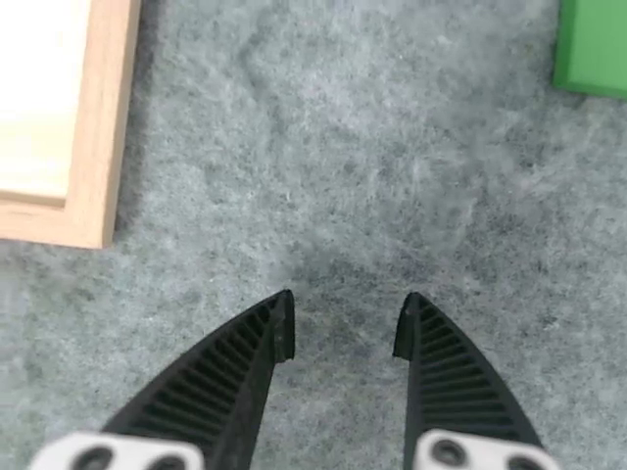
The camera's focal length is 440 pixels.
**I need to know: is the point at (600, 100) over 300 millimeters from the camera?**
no

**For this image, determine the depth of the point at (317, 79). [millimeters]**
135

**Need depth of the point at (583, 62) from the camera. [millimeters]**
134

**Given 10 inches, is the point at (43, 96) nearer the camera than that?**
yes

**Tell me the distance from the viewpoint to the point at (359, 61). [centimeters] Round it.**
14

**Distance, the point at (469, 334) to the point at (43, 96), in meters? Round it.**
0.15

